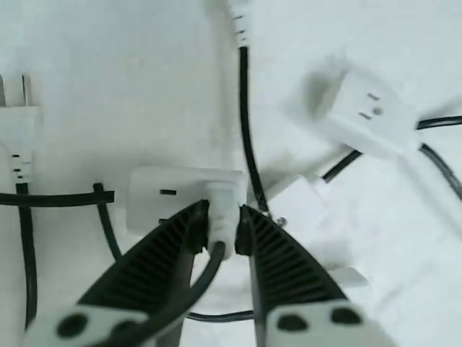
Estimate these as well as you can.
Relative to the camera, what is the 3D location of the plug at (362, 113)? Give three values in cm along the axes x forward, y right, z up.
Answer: (16.4, 6.7, 2.7)
